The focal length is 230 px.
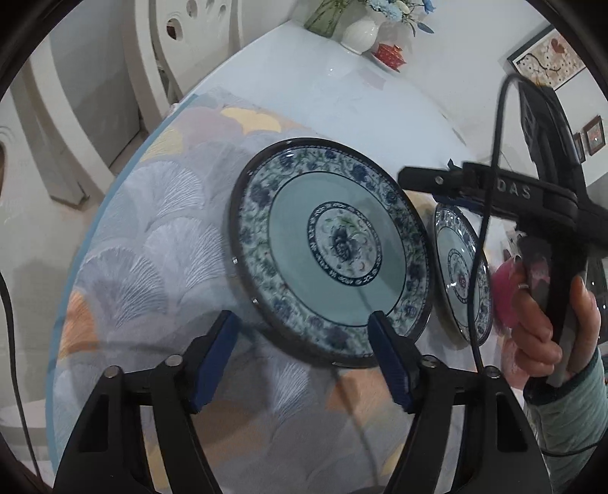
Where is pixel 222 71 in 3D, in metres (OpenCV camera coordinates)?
(-0.097, -0.222, 0.208)

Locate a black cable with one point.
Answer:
[490,189]

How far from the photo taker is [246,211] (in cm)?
13.5

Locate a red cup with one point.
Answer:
[389, 53]

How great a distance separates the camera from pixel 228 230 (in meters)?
0.136

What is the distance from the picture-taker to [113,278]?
93mm

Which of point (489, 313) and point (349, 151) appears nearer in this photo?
point (349, 151)

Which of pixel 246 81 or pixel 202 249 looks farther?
pixel 246 81

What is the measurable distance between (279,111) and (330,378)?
9.52 inches

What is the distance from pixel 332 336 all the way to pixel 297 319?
0.083ft

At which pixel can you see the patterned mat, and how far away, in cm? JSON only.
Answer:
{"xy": [151, 247], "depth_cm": 11.0}

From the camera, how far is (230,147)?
0.158m

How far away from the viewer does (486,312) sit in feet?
0.762

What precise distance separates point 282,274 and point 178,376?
0.087 metres

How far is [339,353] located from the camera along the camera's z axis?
0.129 m

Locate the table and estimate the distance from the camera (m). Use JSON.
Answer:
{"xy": [342, 102], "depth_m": 0.284}

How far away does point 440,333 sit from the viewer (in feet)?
0.628

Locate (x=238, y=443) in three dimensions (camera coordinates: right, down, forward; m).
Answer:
(-0.035, 0.105, 0.093)

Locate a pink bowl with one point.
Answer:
(505, 296)

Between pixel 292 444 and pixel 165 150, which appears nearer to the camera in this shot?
pixel 292 444

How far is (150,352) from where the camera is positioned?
0.302ft

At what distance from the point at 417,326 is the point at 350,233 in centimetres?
9.2

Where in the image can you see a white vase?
(359, 32)
